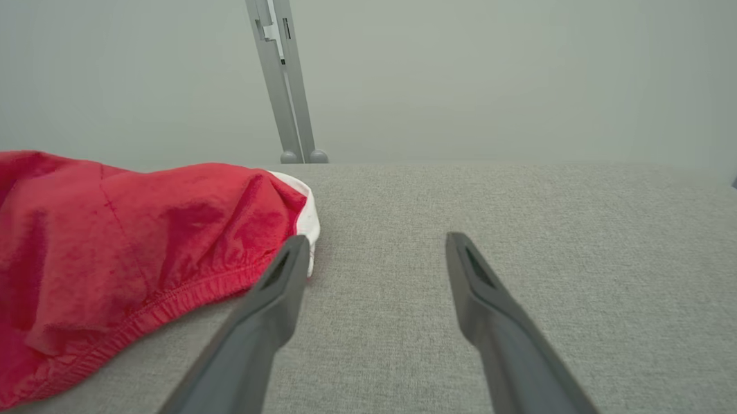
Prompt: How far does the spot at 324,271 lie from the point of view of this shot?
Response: about 25.7 cm

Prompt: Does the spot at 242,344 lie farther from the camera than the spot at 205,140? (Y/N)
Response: N

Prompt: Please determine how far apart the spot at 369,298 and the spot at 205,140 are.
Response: about 69.9 cm

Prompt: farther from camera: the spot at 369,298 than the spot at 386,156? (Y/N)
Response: N

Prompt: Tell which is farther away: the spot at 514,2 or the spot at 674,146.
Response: the spot at 674,146

